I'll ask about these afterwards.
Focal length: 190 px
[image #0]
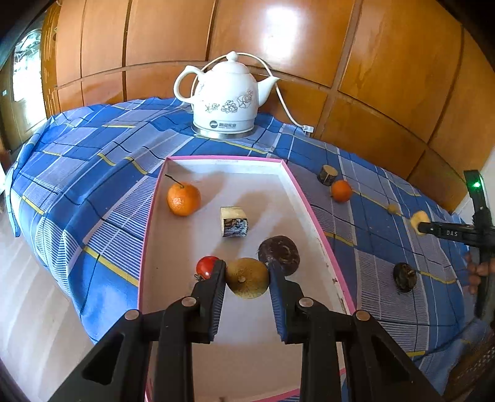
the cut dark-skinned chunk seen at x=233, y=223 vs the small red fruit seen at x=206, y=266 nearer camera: the small red fruit
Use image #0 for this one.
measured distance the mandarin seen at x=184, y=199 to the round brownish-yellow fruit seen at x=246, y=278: 136mm
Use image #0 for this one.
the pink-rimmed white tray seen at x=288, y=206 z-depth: 265mm
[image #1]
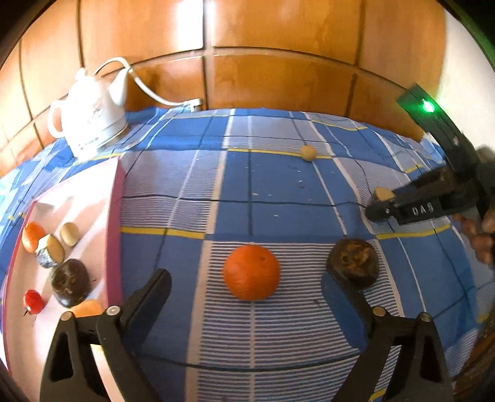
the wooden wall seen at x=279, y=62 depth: 342mm
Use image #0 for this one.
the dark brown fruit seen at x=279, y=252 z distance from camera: 180mm
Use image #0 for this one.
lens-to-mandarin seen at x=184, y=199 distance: 206mm
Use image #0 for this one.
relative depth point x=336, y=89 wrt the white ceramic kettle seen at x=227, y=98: 78mm
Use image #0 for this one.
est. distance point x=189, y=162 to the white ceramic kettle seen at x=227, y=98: 168mm
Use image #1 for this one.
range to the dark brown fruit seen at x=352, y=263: 125mm
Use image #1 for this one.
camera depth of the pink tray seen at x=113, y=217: 146mm
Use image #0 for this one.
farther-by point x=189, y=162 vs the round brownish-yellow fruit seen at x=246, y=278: 170mm
